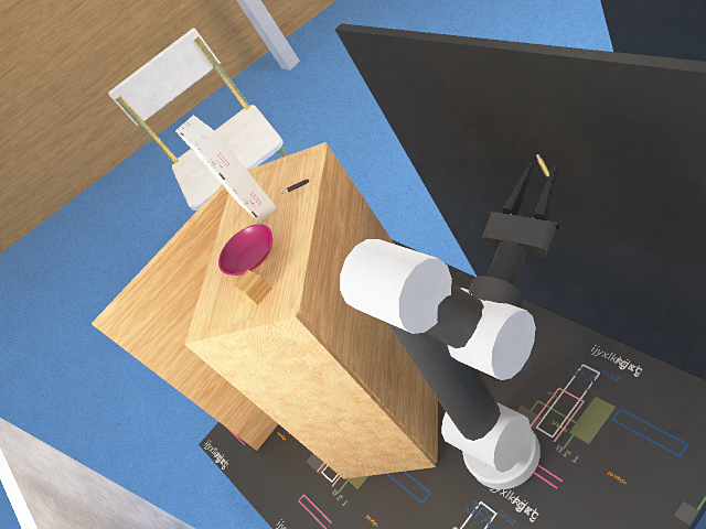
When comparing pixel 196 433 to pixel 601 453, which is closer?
pixel 601 453

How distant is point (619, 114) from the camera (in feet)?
3.44

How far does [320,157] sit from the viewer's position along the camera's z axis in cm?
114.6

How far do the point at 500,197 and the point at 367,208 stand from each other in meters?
0.42

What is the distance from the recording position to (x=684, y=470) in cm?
105.5

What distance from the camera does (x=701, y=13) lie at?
211.2cm

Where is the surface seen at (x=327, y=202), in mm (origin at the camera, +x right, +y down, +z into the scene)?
(-42, -101, 1102)

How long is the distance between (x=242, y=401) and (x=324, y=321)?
1.640 feet

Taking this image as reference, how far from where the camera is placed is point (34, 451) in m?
1.26

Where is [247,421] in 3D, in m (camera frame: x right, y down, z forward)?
(-0.222, 0.332, 1.437)

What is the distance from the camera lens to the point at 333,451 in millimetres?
1243

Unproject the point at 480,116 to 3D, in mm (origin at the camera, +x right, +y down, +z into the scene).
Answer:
(248, -289, 1327)

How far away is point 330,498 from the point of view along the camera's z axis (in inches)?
52.02

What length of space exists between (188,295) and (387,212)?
62.47 inches

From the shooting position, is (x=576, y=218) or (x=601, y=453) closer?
(x=601, y=453)

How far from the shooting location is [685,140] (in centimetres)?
99.4

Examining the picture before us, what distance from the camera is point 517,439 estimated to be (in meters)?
1.12

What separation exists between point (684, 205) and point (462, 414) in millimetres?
501

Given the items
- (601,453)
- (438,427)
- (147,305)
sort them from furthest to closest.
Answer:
(438,427)
(147,305)
(601,453)

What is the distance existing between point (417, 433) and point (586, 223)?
0.55m

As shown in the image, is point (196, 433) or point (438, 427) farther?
point (196, 433)

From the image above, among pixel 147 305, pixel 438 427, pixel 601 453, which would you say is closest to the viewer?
pixel 601 453

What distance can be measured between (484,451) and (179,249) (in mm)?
626
